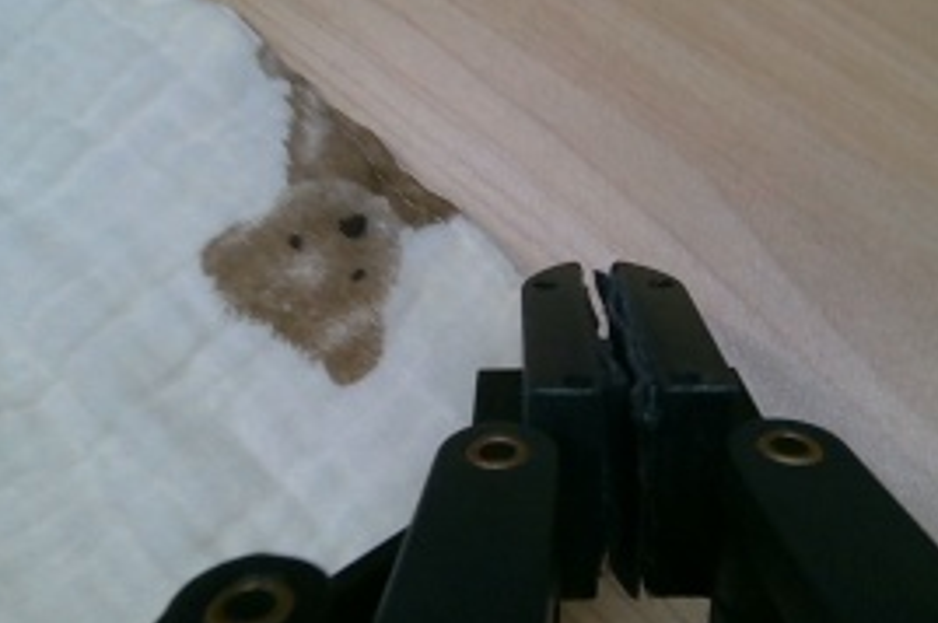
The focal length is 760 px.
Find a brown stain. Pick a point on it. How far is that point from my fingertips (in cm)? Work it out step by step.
Where the fingertips would meet: pixel (590, 316), depth ~ 11.2 cm
Brown stain: pixel (302, 264), depth ~ 13.4 cm
Forward = object depth - fingertip depth = 13.4 - 11.2 = 2.2 cm
Right of the fingertips ~ -4.9 cm
Down from the fingertips ~ -0.8 cm
Distance = sqrt(forward**2 + right**2 + down**2) = sqrt(2.2**2 + (-4.9)**2 + (-0.8)**2) = 5.4 cm
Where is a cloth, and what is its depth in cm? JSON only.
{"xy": [113, 404], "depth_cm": 12.5}
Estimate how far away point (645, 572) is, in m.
0.076
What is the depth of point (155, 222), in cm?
13.9
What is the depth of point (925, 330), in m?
0.122
